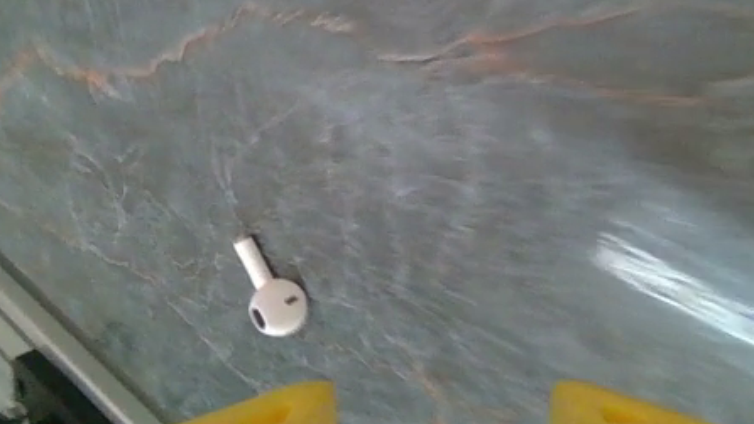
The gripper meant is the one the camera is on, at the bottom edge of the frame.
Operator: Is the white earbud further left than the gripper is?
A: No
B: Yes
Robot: B: Yes
